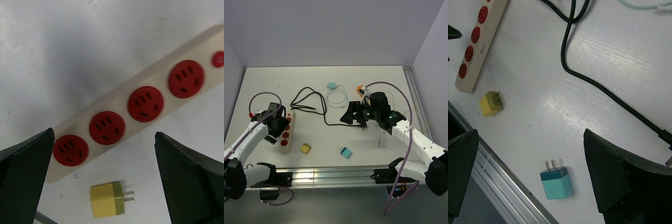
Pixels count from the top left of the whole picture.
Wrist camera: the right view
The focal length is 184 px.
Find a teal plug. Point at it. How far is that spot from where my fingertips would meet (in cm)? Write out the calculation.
Where the fingertips would meet: pixel (530, 133), depth ≈ 14.9 cm
Teal plug: pixel (556, 183), depth ≈ 29.0 cm
Ahead = object depth - fingertip depth = 29.0 - 14.9 = 14.1 cm
Right of the fingertips ≈ 3.7 cm
Down from the fingertips ≈ 9.6 cm
Distance = √(ahead² + right² + down²) = √(14.1² + 3.7² + 9.6²) = 17.5 cm
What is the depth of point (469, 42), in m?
0.42
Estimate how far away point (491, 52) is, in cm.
42.1
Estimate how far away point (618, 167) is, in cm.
8.3
